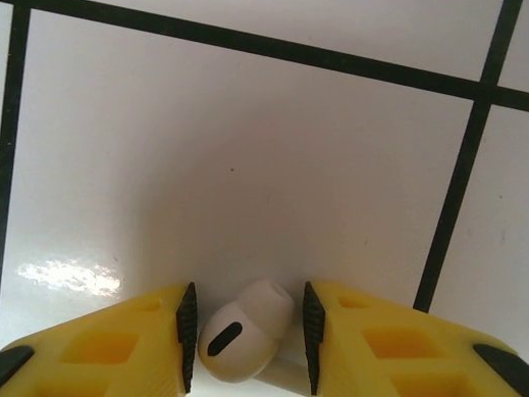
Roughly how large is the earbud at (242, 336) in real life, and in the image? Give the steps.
Actual size ≈ 2.3 cm
Endpoints: (209, 370), (286, 293)
Size in pixels = √((286 − 209)² + (370 − 293)²) = 109 px
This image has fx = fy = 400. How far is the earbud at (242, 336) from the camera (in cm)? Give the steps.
Depth = focal length × actual size ÷ size in pixels = 400 × 2.3 ÷ 109 = 8.4 cm
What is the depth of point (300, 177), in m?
0.089
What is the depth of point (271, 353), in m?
0.089
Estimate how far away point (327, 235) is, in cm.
9.1
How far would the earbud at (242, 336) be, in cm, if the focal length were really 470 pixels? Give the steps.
Depth = focal length × actual size ÷ size in pixels = 470 × 2.3 ÷ 109 = 9.9 cm
